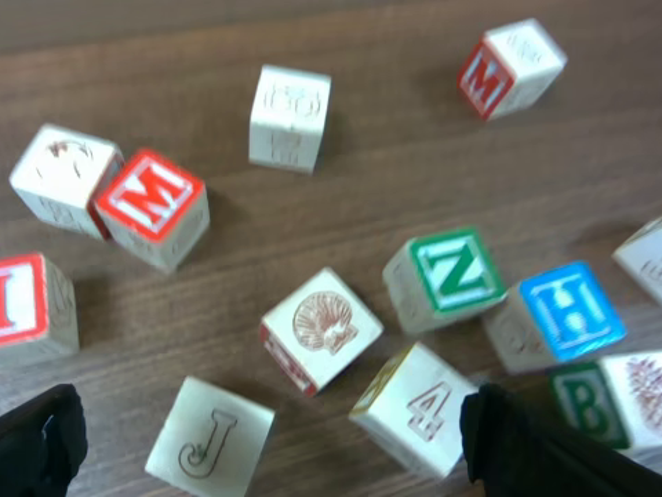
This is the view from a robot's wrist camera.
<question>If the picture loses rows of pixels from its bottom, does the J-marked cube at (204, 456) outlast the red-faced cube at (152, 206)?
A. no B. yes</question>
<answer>A</answer>
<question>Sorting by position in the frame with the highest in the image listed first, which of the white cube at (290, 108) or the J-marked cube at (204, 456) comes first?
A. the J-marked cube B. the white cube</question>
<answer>B</answer>
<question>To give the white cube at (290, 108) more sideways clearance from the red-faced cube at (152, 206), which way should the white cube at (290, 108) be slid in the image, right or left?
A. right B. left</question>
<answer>A</answer>
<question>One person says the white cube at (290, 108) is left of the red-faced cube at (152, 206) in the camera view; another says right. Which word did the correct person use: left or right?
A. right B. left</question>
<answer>A</answer>
